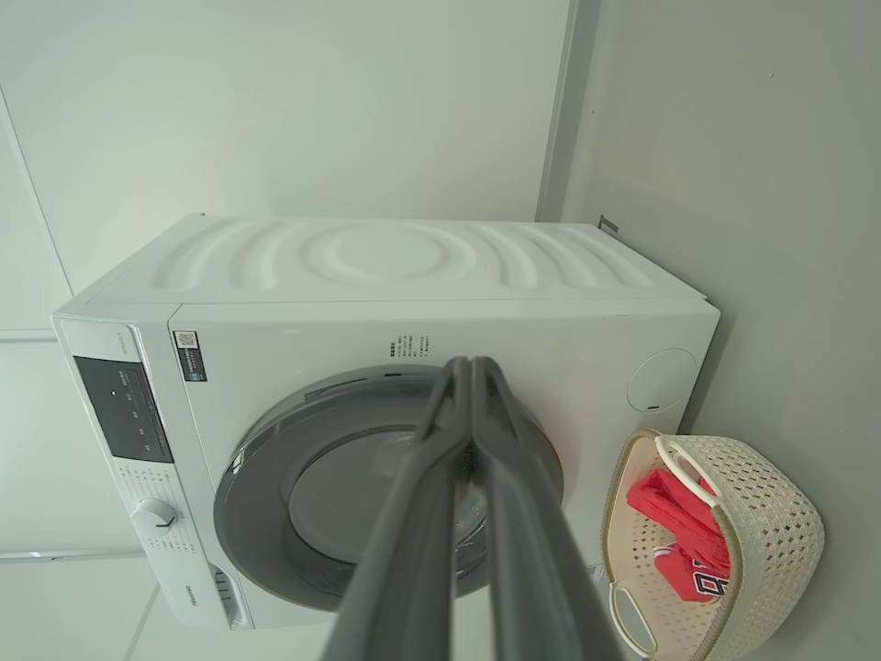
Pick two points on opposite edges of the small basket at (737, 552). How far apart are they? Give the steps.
Physical size: about 26.6 cm
Opposite edges: (603, 541), (817, 560)
Size in pixels = sqrt((817 - 603)^2 + (560 - 541)^2) = 215 px
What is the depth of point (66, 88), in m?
0.81
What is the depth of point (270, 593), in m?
0.69
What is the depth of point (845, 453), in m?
0.43
